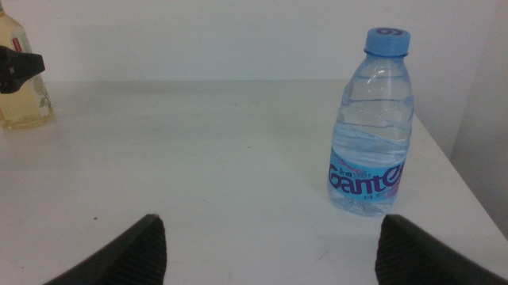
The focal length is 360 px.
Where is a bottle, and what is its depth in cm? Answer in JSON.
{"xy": [375, 114], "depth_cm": 28.6}
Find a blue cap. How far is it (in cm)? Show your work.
Location: (386, 43)
Edge pixels: (367, 39), (408, 44)
Span in pixels = sqrt((408 - 367)^2 + (44 - 39)^2) = 41 px
True span: about 2.9 cm
Distance from the camera = focal length * true span / span in pixels = 360 * 2.9 / 41 = 25.5 cm
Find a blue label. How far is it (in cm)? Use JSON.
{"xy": [367, 184], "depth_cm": 31.3}
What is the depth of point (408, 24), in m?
0.589
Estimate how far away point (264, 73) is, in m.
0.634
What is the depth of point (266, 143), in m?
0.453
